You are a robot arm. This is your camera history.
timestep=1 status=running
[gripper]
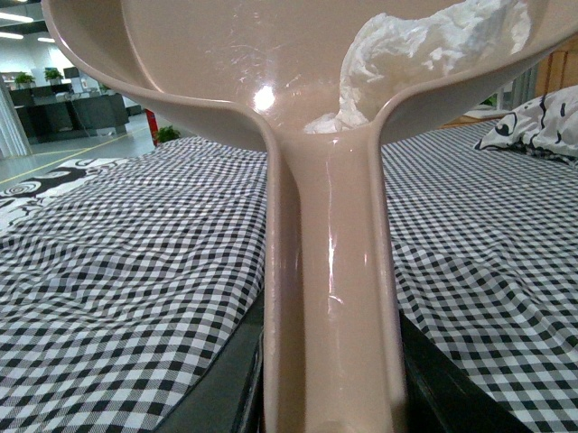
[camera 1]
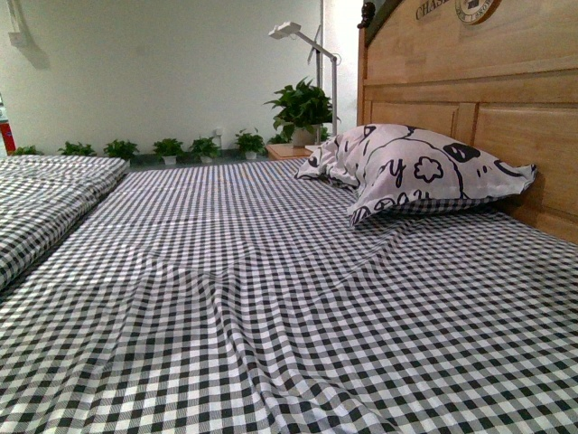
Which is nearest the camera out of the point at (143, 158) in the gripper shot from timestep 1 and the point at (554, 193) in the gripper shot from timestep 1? It looks like the point at (554, 193) in the gripper shot from timestep 1 is nearer.
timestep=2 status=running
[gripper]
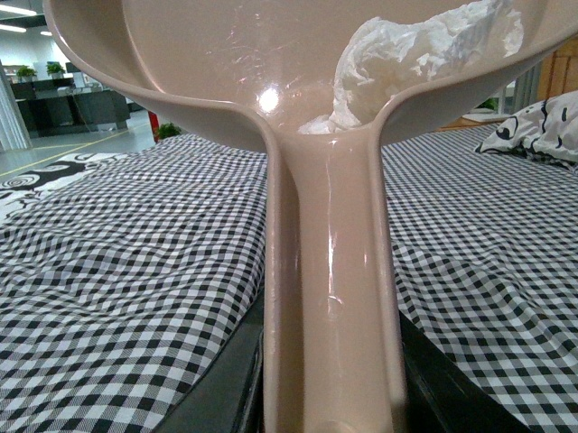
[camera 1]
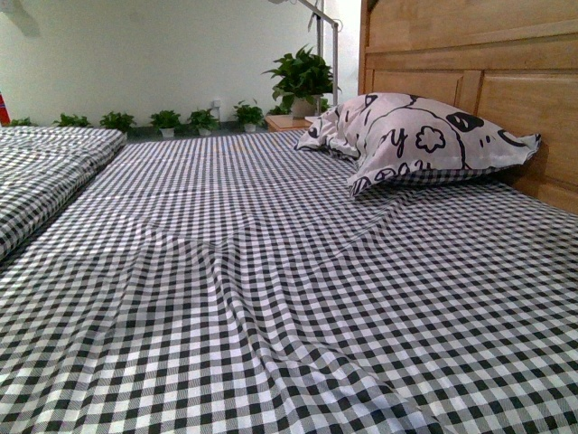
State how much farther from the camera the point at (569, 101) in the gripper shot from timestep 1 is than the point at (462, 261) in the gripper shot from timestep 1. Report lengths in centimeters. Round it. Roughly 42 cm farther from the camera.
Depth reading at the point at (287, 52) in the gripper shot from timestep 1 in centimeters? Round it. Approximately 17 cm.
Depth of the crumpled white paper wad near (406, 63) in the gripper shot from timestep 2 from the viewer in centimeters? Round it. Close to 12 cm.
